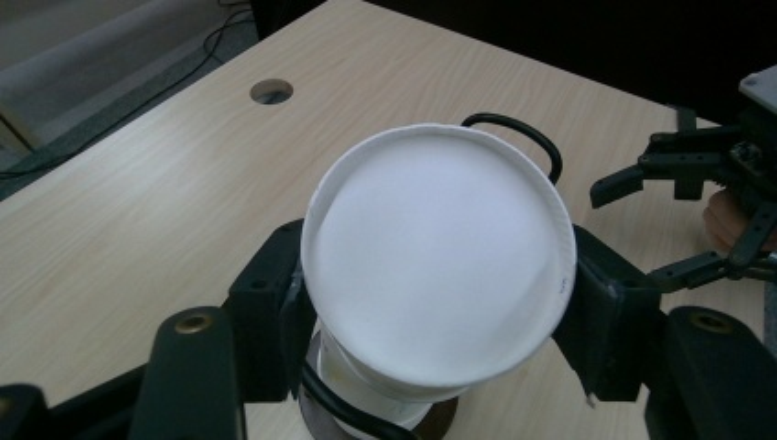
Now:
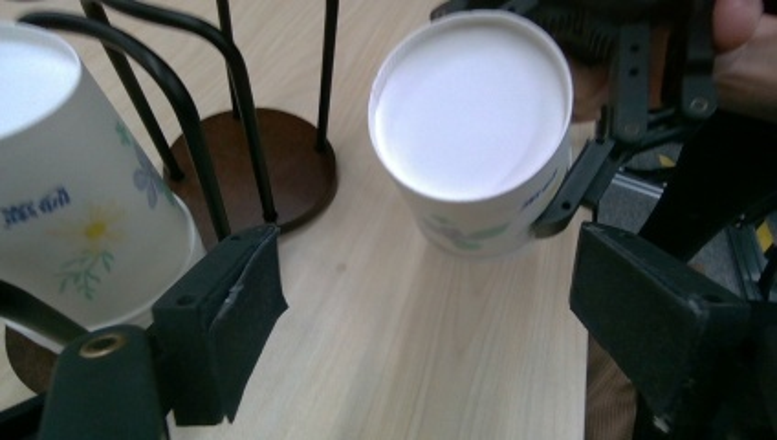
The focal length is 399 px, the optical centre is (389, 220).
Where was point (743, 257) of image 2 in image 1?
out of view
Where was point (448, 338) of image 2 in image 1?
out of view
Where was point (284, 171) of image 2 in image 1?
hidden
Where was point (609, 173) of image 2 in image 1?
moved
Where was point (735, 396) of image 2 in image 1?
on the gripper
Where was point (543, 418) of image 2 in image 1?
out of view
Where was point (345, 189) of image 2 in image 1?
hidden
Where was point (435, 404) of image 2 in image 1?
out of view
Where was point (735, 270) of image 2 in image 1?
out of view
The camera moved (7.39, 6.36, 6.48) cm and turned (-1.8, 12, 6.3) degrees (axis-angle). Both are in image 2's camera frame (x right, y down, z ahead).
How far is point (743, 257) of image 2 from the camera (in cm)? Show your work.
Match in image 1: out of view, so can't triangulate
Depth by eye ~ 121.0 cm
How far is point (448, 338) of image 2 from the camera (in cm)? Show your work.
Match in image 1: out of view, so can't triangulate
Depth by eye ~ 22.0 cm
